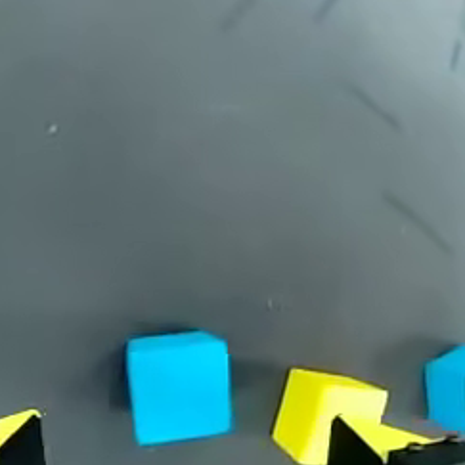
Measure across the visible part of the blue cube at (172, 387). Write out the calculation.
Real size ≈ 2.9 cm
Edge pixels: (131, 392), (228, 381)
Size in pixels = √((228 - 131)² + (392 - 381)²) = 98 px
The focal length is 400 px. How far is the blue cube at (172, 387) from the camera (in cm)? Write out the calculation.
Depth = focal length × real size / size in pixels = 400 × 2.9 / 98 = 11.8 cm
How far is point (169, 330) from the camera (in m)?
0.147
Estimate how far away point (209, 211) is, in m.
0.151
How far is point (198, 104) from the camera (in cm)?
15.2
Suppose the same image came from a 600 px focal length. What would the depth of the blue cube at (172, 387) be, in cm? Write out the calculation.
Depth = focal length × real size / size in pixels = 600 × 2.9 / 98 = 17.8 cm
